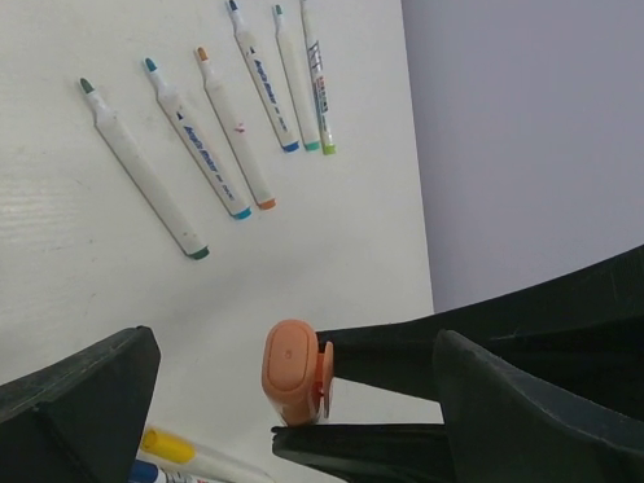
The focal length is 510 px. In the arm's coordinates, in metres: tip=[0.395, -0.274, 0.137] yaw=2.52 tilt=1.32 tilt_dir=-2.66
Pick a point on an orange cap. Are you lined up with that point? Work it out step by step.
Orange cap: pixel (296, 369)
Going straight down, the gripper lands at: (35, 341)
Gap right in the image ≈ -0.009 m (as if seen from straight overhead; perspective puts the point's pixel right of the landing spot)
Gap up in the image ≈ -0.009 m
Image right, in the arm's axes = (cos(yaw), sin(yaw)) = (cos(2.52), sin(2.52)) = (-0.813, 0.582)
Image up, in the arm's axes = (-sin(yaw), cos(yaw)) = (-0.582, -0.813)
Move = gap right · image right + gap up · image up = -0.009 · (-0.813, 0.582) + (-0.009) · (-0.582, -0.813) = (0.013, 0.002) m
Target = tip + move = (0.395, -0.274) + (0.013, 0.002) = (0.408, -0.272) m
Distance to move = √(0.013² + 0.002²) = 0.013 m
Lined up (within 0.02 m)? 0.013 < 0.02, so yes
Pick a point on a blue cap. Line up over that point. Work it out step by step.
Blue cap: pixel (143, 473)
Going straight down, the gripper lands at: (35, 341)
Gap right in the image ≈ 0.057 m
Gap up in the image ≈ -0.062 m
Image right, in the arm's axes = (cos(yaw), sin(yaw)) = (cos(2.52), sin(2.52)) = (-0.813, 0.582)
Image up, in the arm's axes = (-sin(yaw), cos(yaw)) = (-0.582, -0.813)
Move = gap right · image right + gap up · image up = 0.057 · (-0.813, 0.582) + (-0.062) · (-0.582, -0.813) = (-0.010, 0.084) m
Target = tip + move = (0.395, -0.274) + (-0.010, 0.084) = (0.385, -0.190) m
Distance to move = √((-0.010)² + 0.084²) = 0.085 m
Lined up before moving (within 0.02 m)? 0.085 ≥ 0.02, so no
